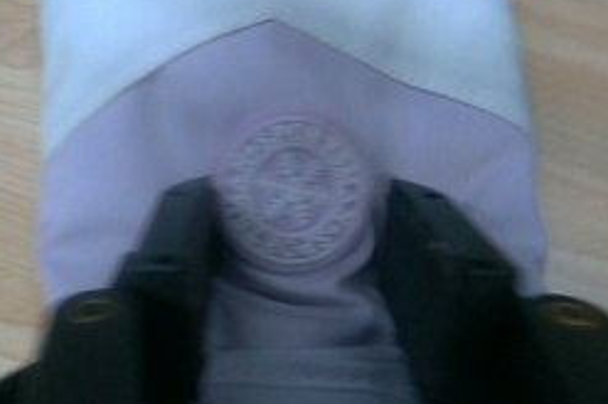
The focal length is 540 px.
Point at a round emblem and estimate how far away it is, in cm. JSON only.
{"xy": [294, 178], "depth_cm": 9.7}
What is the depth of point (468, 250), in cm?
7.5
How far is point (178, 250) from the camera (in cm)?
7.7
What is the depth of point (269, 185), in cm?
9.7
